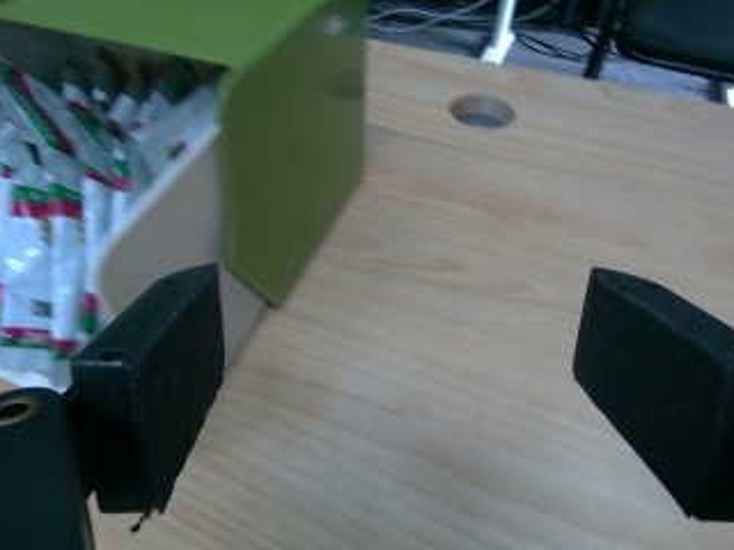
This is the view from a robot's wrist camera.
ok so pixel <69, 248> and the lid located at <283, 138>, which one is further away from the camera in this shot Answer: The lid located at <283, 138>
ok so pixel <547, 292> and pixel <629, 30>, which one is further away from the camera in this shot Answer: Pixel <629, 30>
Judging from the image, how far is pixel <239, 503> from pixel <666, 503>? (in m) Answer: 0.167 meters
How far is pixel <666, 503> from me, looking through this camera? (in m) Answer: 0.199 meters
From the camera, how far is pixel <239, 503>? (in m) Answer: 0.193 meters
